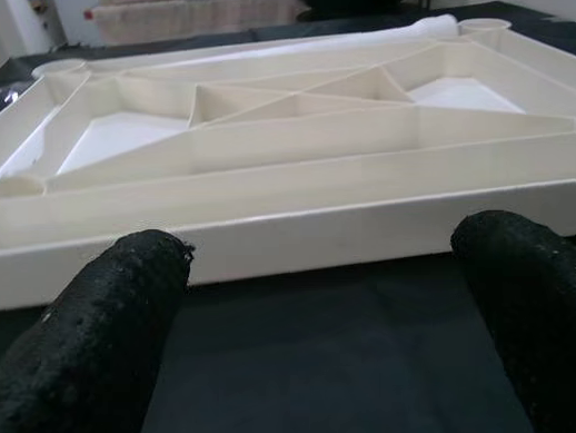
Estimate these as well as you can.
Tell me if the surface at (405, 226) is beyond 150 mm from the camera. Yes.
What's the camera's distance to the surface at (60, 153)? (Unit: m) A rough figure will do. 0.34 m.
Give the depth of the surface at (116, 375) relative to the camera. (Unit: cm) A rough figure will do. 7 cm.
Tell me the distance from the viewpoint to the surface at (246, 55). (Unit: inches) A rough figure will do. 17 in.
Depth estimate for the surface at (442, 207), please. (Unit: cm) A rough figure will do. 20 cm.
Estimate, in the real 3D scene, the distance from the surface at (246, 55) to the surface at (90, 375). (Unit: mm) 412 mm.
